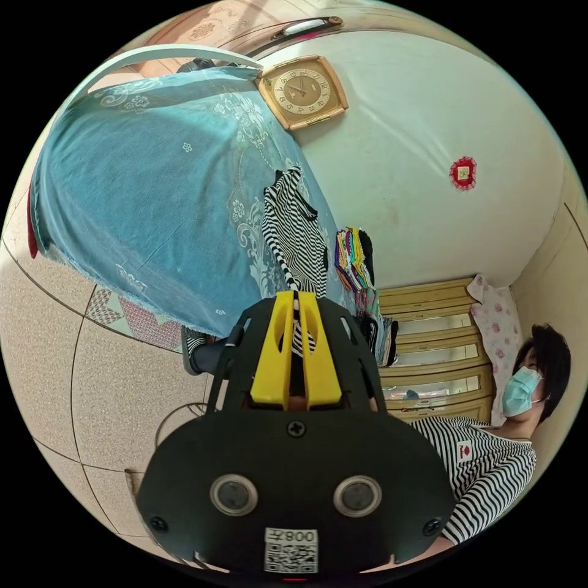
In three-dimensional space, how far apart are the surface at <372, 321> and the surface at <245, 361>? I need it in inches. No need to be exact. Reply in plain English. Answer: The distance is about 59 inches.
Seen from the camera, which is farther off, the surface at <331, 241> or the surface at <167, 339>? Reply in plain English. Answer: The surface at <331, 241>, by depth.
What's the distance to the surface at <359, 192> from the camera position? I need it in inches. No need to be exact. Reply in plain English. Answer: I'd estimate 43 inches.
